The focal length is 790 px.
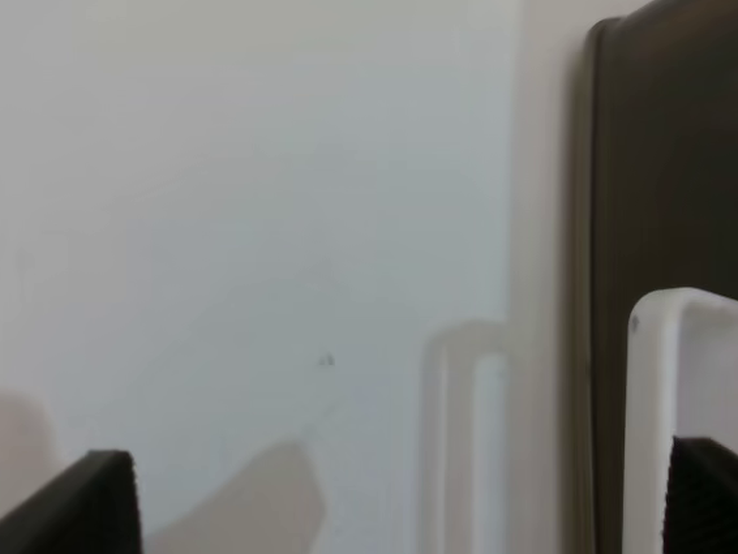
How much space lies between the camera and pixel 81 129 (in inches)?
6.22

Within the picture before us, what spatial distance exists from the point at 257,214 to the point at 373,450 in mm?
62

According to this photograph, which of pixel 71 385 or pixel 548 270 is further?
pixel 548 270

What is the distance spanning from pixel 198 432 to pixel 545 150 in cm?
12.0

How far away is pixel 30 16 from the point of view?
0.511 ft

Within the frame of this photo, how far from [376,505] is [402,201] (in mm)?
73

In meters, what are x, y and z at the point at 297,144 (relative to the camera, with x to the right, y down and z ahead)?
(-0.016, -0.030, 0.180)

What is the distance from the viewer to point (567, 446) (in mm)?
218

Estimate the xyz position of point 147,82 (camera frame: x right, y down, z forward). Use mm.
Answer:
(-45, -40, 165)

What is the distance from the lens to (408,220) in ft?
0.645

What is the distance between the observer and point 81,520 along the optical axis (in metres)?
0.100

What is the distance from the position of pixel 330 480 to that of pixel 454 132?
9.2 cm

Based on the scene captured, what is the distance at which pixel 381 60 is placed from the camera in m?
0.194

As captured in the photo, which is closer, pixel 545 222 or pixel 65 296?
pixel 65 296

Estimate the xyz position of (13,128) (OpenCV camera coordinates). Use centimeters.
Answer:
(-6.7, -2.8, 15.3)

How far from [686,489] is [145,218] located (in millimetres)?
111

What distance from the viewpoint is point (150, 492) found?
6.20 inches

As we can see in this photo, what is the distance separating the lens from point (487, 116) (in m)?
0.209

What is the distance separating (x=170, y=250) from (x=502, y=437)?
3.97 inches

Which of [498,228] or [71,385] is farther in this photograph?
[498,228]

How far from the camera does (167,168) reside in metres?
0.165
